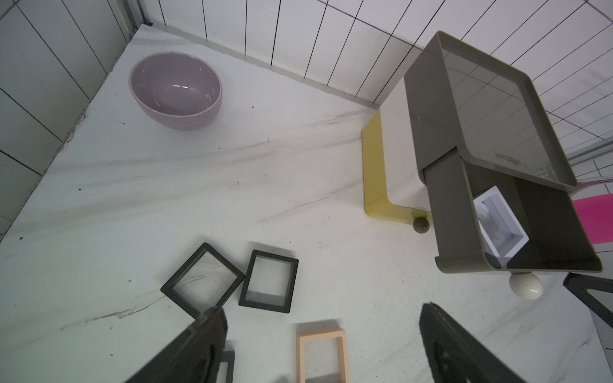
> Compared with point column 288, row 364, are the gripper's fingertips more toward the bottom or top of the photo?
Top.
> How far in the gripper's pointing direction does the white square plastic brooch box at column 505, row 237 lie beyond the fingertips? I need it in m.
0.169 metres.
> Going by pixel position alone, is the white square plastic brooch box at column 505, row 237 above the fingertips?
Yes.
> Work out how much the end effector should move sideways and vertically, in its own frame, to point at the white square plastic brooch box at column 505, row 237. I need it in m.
Right by 0.254 metres, down by 0.093 metres.
